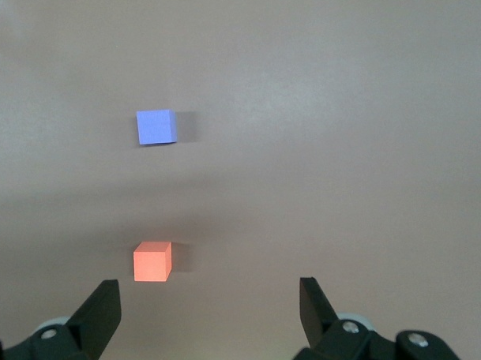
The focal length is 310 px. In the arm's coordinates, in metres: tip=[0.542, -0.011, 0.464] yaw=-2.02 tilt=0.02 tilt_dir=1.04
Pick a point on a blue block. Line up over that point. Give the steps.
Blue block: at (155, 124)
Where the gripper would land: (228, 175)
Offset right in the image ≈ -0.130 m
Offset up in the image ≈ 0.103 m
Image right, in the arm's axes = (cos(yaw), sin(yaw)) = (cos(-2.02), sin(-2.02)) = (-0.434, -0.901)
Image up, in the arm's axes = (-sin(yaw), cos(yaw)) = (0.901, -0.434)
Move = offset right × image right + offset up × image up = -0.130 × (-0.434, -0.901) + 0.103 × (0.901, -0.434) = (0.149, 0.072) m
Target = tip + move = (0.542, -0.011) + (0.149, 0.072) = (0.691, 0.061) m
Length of the move = √(0.149² + 0.072²) = 0.165 m
Lined up already (within 0.02 m)? 0.165 ≥ 0.02, so no
